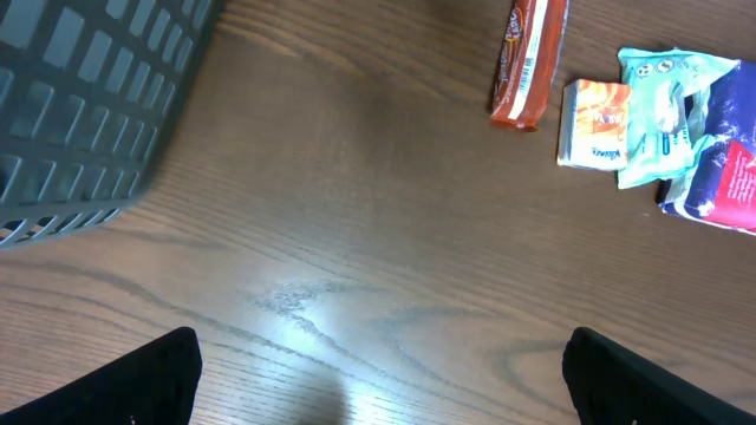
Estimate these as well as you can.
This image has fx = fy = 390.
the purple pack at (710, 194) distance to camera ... 30.6cm.
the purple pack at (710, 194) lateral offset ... 26.6cm to the right.
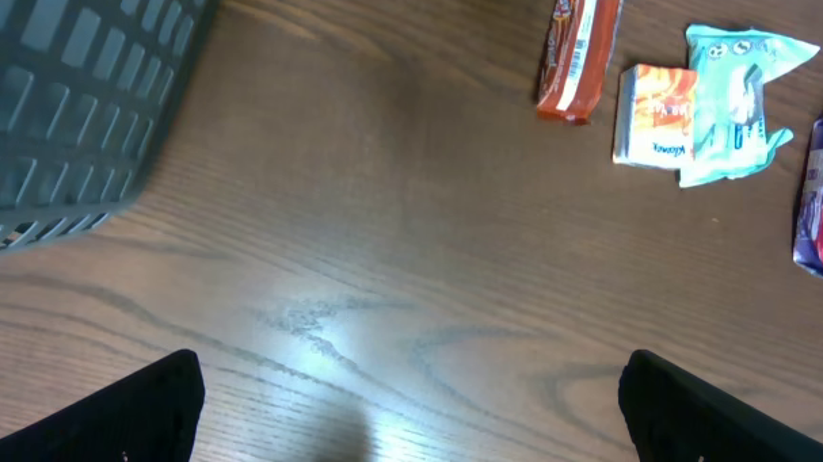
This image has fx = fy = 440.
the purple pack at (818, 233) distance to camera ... 34.7cm.
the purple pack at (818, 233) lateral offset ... 32.5cm to the right.
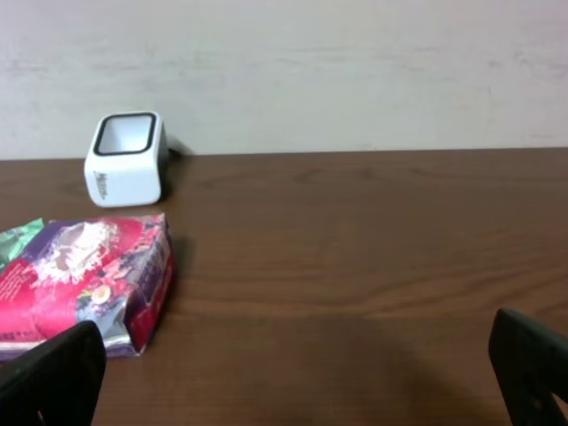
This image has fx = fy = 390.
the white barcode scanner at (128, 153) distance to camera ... 46.7cm.
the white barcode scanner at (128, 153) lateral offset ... 19.8cm to the left.
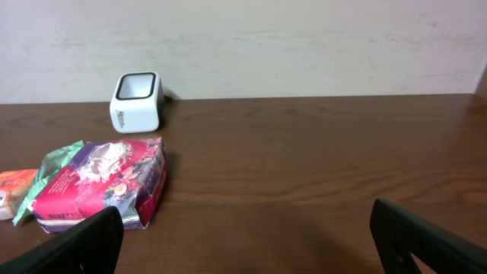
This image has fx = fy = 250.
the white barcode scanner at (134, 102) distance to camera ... 46.0cm.
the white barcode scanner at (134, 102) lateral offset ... 20.3cm to the left.
